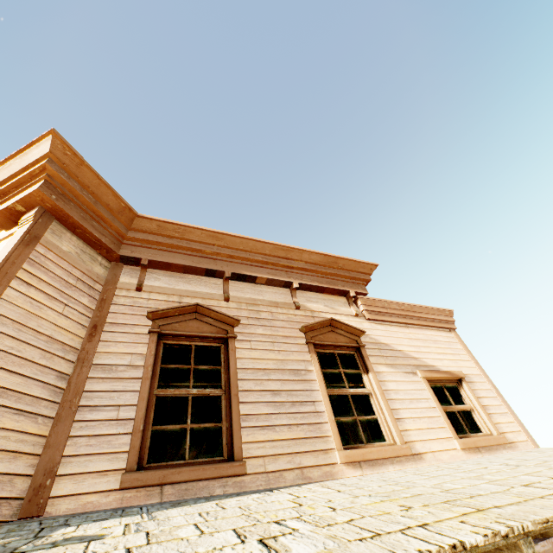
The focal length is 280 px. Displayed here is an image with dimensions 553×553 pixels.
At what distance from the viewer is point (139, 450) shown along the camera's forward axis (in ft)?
9.67

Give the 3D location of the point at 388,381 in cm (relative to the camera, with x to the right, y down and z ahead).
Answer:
(200, 188, 495)

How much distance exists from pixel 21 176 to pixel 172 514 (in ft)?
14.5

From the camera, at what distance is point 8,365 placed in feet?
8.87

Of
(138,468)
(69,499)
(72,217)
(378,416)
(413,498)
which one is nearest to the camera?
(413,498)

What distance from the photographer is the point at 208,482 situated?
2994mm

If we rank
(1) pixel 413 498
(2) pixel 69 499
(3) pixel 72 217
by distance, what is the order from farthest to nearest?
(3) pixel 72 217 > (2) pixel 69 499 > (1) pixel 413 498

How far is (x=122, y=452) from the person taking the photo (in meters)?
2.91

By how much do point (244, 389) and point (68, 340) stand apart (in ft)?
7.54

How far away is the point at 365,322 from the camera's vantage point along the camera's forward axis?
19.3ft

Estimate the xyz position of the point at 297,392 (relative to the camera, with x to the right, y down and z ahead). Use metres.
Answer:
(0.32, 1.74, 4.14)

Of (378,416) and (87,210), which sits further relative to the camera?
(378,416)

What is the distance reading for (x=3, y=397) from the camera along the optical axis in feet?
8.44

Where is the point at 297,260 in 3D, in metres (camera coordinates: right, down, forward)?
(0.45, -0.34, 5.88)

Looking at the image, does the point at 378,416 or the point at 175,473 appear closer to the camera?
the point at 175,473

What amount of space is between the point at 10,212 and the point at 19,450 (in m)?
2.98

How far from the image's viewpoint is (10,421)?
8.38 ft

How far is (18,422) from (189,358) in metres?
1.90

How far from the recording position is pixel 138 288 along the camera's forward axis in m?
4.33

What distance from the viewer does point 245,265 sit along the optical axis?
5418 mm

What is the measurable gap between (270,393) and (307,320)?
5.56ft

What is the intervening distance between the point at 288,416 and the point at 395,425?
181cm
